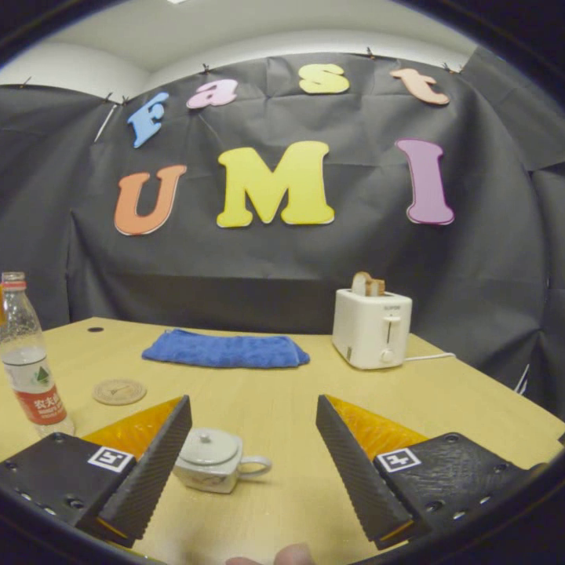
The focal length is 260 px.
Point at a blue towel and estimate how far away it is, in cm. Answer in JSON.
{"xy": [187, 348], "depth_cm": 55.2}
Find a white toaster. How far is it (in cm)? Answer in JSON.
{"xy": [371, 316], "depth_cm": 46.2}
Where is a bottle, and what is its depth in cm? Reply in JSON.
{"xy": [47, 409], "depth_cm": 18.4}
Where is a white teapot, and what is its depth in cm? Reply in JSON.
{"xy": [208, 464], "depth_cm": 15.5}
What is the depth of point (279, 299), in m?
0.790
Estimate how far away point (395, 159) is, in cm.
58.9
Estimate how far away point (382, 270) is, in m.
0.682
